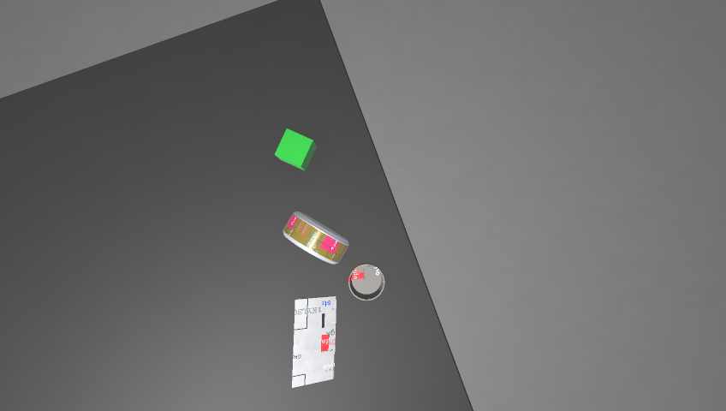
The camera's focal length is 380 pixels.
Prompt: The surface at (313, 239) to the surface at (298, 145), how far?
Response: around 13.6cm

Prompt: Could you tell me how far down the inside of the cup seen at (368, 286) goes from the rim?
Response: around 3.3cm

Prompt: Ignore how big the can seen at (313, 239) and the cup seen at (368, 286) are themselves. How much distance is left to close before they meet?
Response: around 2.2cm

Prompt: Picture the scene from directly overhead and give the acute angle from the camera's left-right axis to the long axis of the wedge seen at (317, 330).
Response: around 89°

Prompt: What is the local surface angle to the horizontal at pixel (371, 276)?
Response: around 0°

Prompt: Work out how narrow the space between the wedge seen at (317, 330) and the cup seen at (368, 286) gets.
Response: around 2.6cm

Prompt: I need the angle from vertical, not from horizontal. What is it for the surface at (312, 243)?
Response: around 84°

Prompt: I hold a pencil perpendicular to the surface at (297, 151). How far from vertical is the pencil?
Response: around 0°

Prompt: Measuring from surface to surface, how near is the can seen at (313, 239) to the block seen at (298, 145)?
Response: around 6.1cm

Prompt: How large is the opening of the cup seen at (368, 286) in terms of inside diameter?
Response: around 4.5cm

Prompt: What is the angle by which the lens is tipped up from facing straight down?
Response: around 4°

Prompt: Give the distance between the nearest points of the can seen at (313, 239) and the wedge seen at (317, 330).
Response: around 5.4cm

